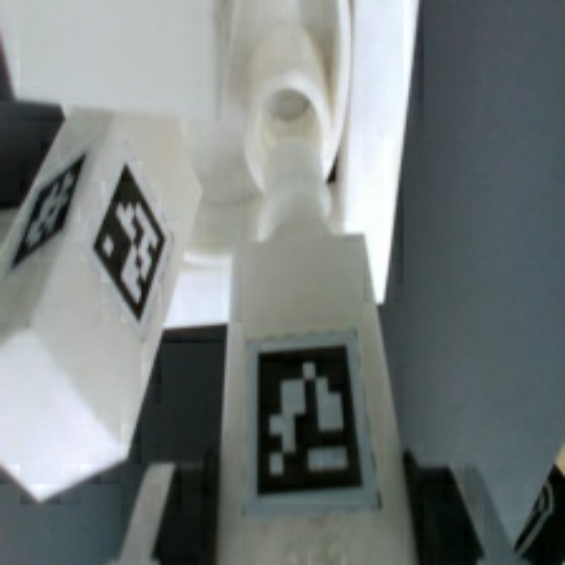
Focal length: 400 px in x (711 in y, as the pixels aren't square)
How far does the tagged leg at column 97, row 278 lie from the point of view of this shot? Report lengths in mm.

111mm

I'm trying to figure out if the seat at column 379, row 177 or the spot at pixel column 546, row 205 is closer to the camera. Which?

the seat at column 379, row 177

Find the real distance, not the image one, between the spot at pixel column 480, row 372 and the round socket at column 293, row 112. Report lengths in mm.

165mm

